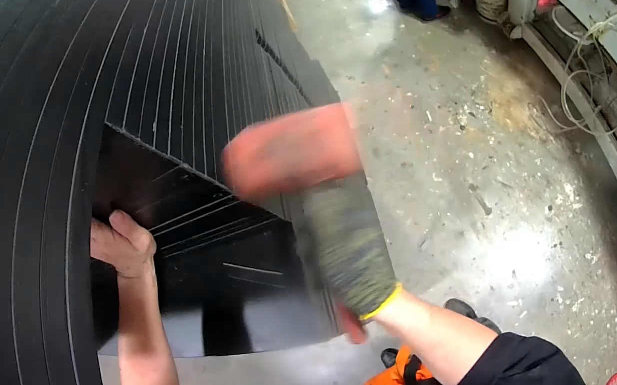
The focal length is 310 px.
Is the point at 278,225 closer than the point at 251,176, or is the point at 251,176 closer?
the point at 251,176

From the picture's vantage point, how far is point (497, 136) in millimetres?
1235

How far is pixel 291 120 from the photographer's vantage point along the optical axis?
0.243 m

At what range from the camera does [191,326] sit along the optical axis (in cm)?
40.6

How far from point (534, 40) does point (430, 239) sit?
114.7cm

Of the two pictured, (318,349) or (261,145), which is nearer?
(261,145)

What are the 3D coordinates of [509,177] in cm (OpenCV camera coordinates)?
(90.6, -5.4, 117.0)

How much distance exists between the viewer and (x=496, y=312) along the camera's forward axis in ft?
3.470

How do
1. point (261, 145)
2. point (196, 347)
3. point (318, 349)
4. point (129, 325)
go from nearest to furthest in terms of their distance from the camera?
point (261, 145) → point (129, 325) → point (196, 347) → point (318, 349)

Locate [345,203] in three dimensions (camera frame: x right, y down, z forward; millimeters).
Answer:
(34, 10, 276)

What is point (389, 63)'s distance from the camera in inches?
62.27

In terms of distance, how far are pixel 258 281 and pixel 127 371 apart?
8.44 inches

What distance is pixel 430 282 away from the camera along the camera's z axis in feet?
4.067

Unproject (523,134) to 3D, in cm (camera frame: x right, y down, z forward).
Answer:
(102.9, -26.3, 118.3)

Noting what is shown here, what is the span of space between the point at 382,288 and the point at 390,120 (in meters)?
1.384

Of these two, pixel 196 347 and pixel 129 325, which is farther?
pixel 196 347

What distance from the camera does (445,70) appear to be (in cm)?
145.1

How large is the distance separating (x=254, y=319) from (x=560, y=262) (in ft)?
4.344

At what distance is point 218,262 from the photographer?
1.377 feet

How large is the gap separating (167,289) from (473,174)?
128.0 centimetres

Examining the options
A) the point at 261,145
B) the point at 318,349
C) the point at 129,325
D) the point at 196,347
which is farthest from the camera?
the point at 318,349

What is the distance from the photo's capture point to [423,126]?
143.8 centimetres

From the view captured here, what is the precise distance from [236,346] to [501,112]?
1501mm
